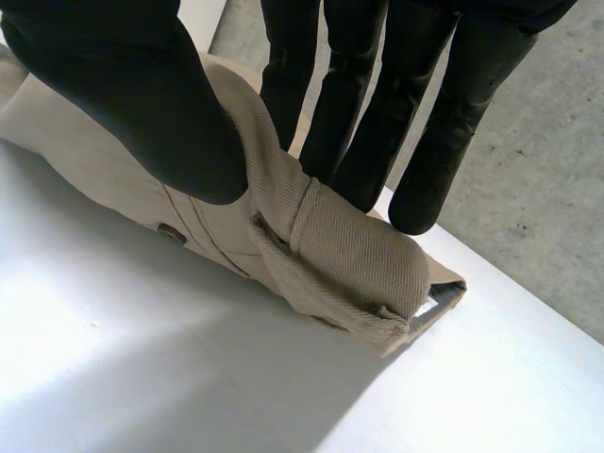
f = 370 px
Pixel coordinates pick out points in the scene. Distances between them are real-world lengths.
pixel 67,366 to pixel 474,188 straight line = 62 centimeters
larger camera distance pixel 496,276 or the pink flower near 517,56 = No pink flower in view
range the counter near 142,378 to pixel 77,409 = 3 centimeters
